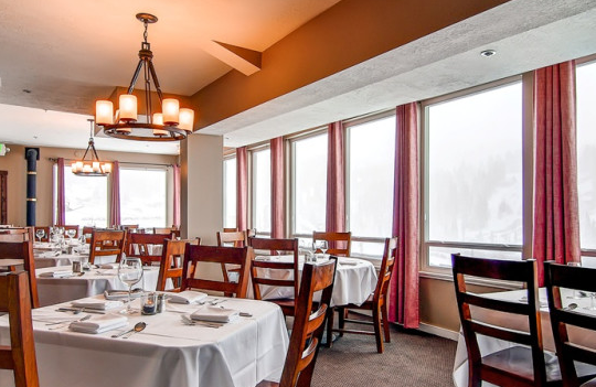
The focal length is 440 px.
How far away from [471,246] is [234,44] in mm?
3242

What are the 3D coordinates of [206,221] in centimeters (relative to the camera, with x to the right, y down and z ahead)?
(-121, 37, 574)

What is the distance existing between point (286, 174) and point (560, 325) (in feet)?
19.6

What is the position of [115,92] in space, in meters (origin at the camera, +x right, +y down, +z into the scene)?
(-2.22, -1.22, 5.32)

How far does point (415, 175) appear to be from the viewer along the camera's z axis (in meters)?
5.24

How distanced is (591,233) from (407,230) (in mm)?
1765

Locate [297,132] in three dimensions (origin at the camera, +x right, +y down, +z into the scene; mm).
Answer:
(-19, -988, 7317)

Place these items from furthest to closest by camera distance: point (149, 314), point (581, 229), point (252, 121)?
point (252, 121) → point (581, 229) → point (149, 314)

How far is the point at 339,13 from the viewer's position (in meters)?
3.40

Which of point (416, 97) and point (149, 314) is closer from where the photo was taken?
point (149, 314)

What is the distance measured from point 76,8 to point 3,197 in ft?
27.7

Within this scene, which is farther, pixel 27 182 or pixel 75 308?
pixel 27 182

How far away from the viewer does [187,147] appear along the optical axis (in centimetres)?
567

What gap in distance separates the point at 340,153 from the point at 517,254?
2.77m

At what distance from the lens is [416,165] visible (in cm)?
525

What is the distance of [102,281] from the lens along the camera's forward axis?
285cm

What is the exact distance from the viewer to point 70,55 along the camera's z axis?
4294mm

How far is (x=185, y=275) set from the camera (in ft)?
8.55

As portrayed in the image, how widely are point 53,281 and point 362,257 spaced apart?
4.19m

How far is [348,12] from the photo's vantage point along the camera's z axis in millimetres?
3318

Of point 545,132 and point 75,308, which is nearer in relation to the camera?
point 75,308

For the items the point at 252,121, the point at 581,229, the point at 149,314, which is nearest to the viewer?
the point at 149,314

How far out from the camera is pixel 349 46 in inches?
130
